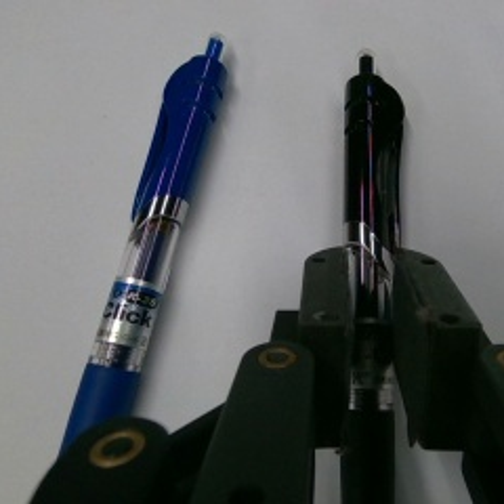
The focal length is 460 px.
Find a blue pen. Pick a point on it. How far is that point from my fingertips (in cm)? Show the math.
Where the fingertips would meet: pixel (358, 278), depth ≈ 11.2 cm
Blue pen: pixel (192, 95), depth ≈ 12.4 cm
Forward = object depth - fingertip depth = 12.4 - 11.2 = 1.2 cm
Right of the fingertips ≈ -4.4 cm
Down from the fingertips ≈ -4.9 cm
Straight-line distance = √(forward² + right² + down²) = √(1.2² + (-4.4)² + (-4.9)²) = 6.7 cm
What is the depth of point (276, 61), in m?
0.139
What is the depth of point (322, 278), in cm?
8.5
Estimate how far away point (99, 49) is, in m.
0.143
